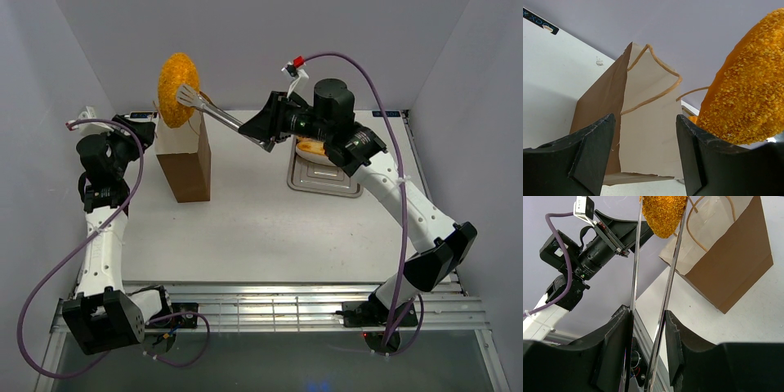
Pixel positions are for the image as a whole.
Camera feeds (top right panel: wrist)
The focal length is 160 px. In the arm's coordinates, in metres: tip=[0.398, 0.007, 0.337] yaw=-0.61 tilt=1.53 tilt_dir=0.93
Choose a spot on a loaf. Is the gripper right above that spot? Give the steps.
Loaf: at (745, 98)
Spot straight below the gripper: (550, 172)
Offset right in the image ≈ 0.060 m
Offset up in the image ≈ 0.012 m
Image right, in the arm's axes = (cos(yaw), sin(yaw)) = (cos(-0.61), sin(-0.61)) = (0.820, -0.573)
Image up, in the arm's axes = (-sin(yaw), cos(yaw)) = (0.573, 0.820)
Move = offset right * image right + offset up * image up = 0.060 * (0.820, -0.573) + 0.012 * (0.573, 0.820) = (0.056, -0.025) m
Target = tip + move = (0.398, 0.007) + (0.056, -0.025) = (0.454, -0.018) m
Length of the move = sqrt(0.056^2 + (-0.025)^2) = 0.061 m
Lined up (within 0.02 m)? 0.061 >= 0.02, so no
